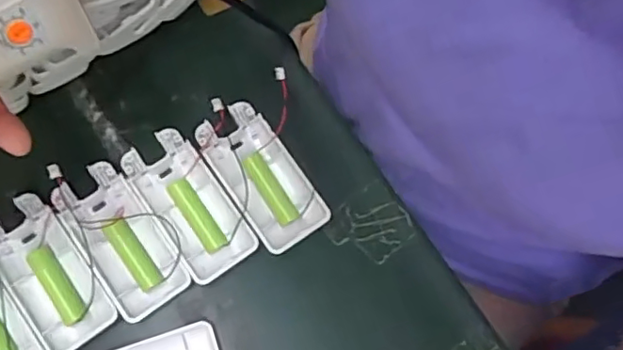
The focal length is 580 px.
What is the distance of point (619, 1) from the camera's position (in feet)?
0.68

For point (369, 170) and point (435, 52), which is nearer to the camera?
point (435, 52)

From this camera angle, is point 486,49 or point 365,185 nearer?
point 486,49

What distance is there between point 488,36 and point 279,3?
3.765 feet

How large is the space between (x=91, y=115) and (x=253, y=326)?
0.17 meters

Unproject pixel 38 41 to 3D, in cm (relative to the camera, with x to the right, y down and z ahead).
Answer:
(-10.7, -5.2, 21.8)

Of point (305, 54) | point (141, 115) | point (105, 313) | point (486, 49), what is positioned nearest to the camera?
point (486, 49)

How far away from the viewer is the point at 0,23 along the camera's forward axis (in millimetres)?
206

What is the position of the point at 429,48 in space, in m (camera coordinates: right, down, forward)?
(0.053, -0.058, 0.270)

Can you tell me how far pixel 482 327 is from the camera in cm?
36.2

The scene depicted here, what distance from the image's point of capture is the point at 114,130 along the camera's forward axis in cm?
36.4

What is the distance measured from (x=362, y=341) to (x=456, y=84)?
169 millimetres

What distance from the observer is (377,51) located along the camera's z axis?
30.3 centimetres

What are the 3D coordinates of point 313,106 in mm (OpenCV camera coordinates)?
(0, -45, 382)

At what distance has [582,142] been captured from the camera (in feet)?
0.79

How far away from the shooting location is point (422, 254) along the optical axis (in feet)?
1.21

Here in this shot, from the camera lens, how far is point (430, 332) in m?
0.36

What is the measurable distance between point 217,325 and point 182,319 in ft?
0.07

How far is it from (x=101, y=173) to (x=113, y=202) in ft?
0.07

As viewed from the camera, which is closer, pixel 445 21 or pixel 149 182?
pixel 445 21

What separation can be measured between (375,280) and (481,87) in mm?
149

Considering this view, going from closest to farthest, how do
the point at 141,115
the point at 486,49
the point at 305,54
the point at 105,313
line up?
the point at 486,49 → the point at 105,313 → the point at 141,115 → the point at 305,54

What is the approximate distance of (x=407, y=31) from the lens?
0.903ft
